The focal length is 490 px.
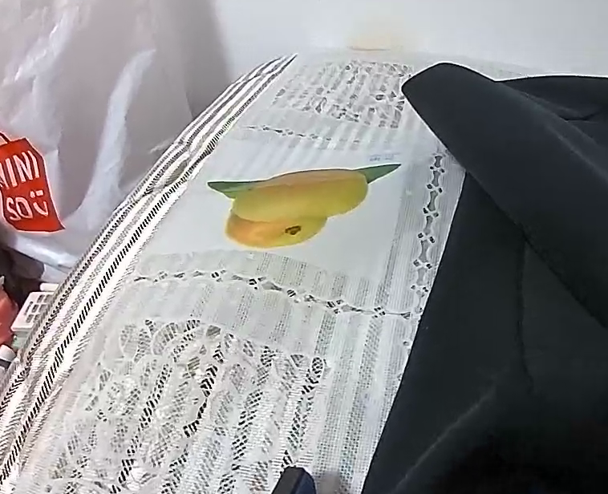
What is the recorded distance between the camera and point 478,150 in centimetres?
17.9

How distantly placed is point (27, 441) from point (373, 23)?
1.200ft

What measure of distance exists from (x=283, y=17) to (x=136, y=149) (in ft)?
0.524

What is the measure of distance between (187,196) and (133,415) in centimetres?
11.0

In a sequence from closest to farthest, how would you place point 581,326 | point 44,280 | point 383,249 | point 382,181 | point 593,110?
point 581,326 → point 383,249 → point 382,181 → point 593,110 → point 44,280

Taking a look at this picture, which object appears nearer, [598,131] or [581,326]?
[581,326]

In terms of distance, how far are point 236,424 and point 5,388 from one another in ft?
0.325

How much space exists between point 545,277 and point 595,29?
29.2cm

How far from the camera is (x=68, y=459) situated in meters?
0.127

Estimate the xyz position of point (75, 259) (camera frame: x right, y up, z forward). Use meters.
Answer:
(-0.208, -0.001, 0.412)

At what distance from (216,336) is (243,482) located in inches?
1.97

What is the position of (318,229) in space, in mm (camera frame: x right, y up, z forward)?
(5, 7, 188)

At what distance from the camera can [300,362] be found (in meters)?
0.141

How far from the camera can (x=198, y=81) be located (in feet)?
1.461

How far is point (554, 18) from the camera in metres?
0.320

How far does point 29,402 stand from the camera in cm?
14.8

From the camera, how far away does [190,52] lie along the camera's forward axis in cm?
43.1

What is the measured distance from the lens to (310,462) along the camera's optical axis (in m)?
0.116

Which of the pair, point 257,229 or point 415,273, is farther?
point 257,229

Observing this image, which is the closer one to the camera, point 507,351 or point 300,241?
point 507,351

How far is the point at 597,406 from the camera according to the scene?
99mm

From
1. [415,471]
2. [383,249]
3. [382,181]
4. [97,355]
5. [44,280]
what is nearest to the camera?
[415,471]

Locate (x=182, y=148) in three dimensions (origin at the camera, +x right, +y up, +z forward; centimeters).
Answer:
(-6.9, 5.6, 26.6)
